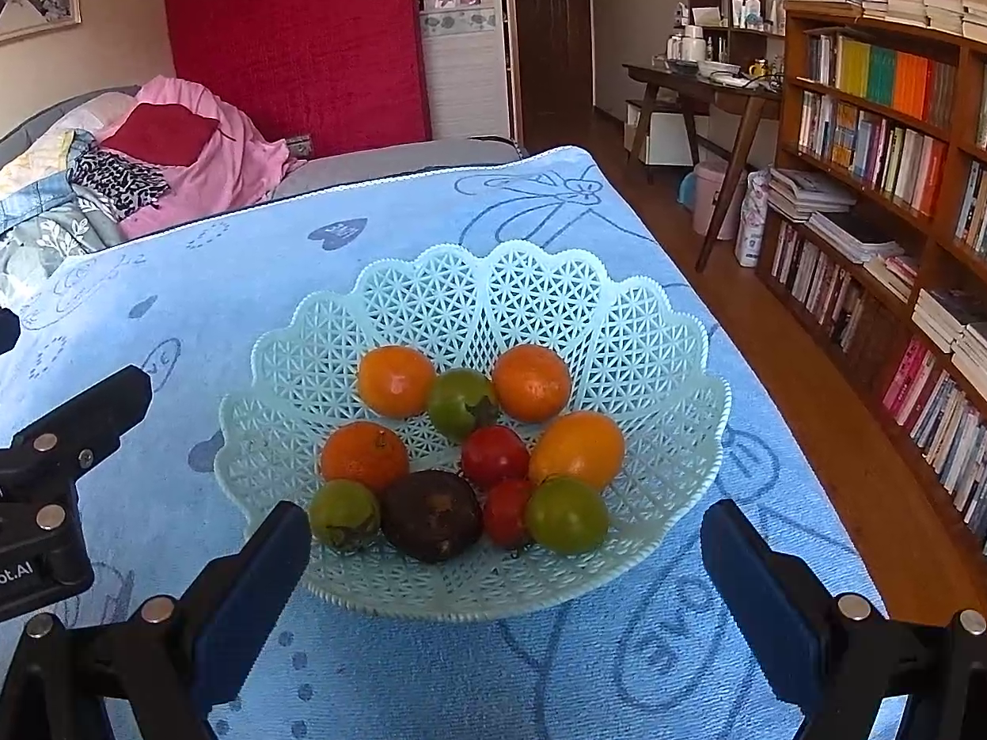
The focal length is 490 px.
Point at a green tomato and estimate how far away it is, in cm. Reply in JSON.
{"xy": [566, 517], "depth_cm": 16.5}
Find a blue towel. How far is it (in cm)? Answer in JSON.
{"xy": [609, 731], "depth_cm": 13.2}
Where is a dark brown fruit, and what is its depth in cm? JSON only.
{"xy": [429, 506], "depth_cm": 18.5}
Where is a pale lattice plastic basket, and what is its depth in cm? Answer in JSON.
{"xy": [635, 356], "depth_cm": 24.3}
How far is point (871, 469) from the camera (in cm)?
101.2
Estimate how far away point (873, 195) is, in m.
1.046
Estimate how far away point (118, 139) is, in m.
1.290
